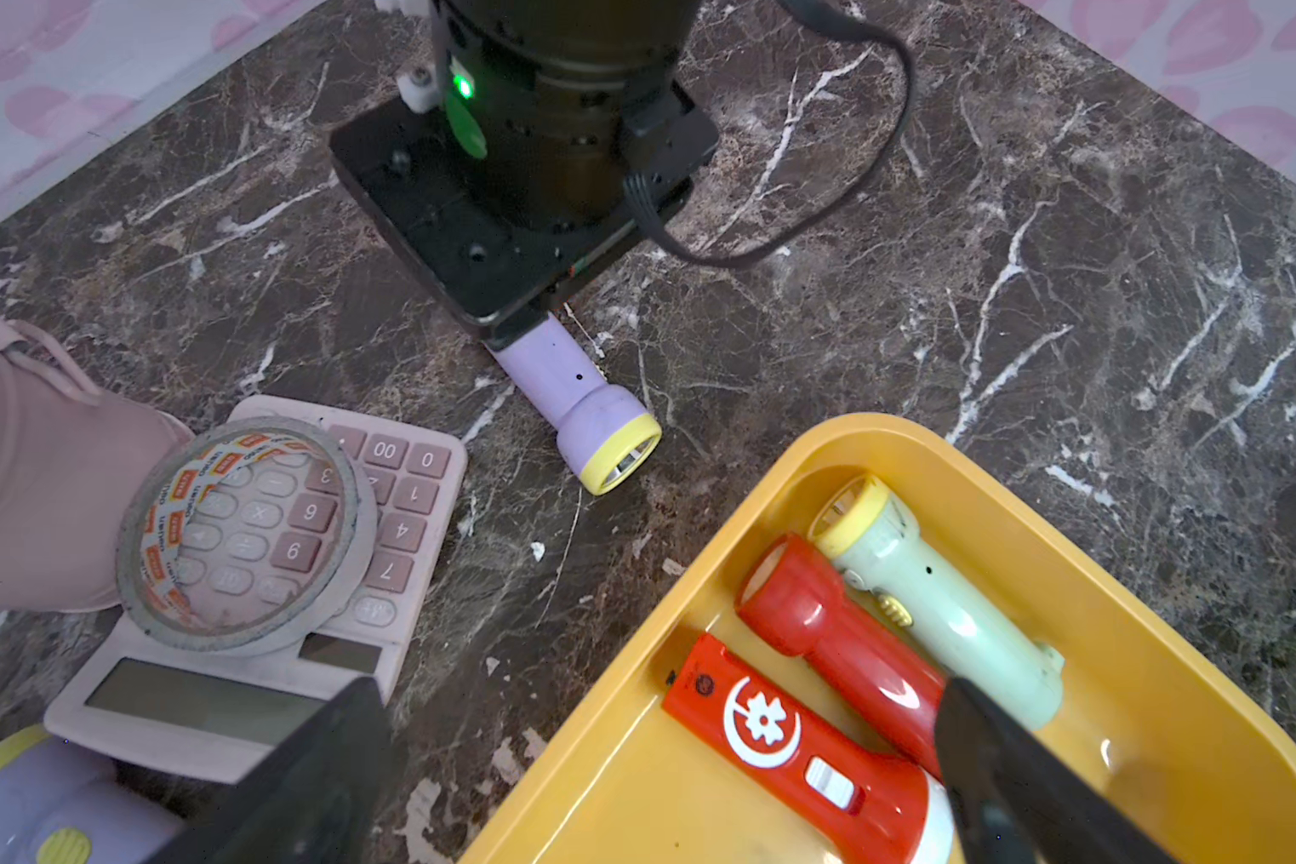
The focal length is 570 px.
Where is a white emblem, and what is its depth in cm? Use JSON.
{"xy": [759, 712], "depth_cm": 23.7}
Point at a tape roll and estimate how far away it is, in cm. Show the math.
Pixel: (243, 442)
Endpoints: (177, 451), (308, 632)
Size in pixels = sqrt((308 - 177)**2 + (632 - 451)**2) = 223 px
True size ~ 9.4 cm
Distance = focal length * true size / size in pixels = 570 * 9.4 / 223 = 24.0 cm
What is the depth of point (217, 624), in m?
0.242
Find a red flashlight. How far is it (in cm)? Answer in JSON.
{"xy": [867, 797], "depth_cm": 22.3}
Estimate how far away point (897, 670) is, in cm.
24.5
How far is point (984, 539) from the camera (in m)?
0.252
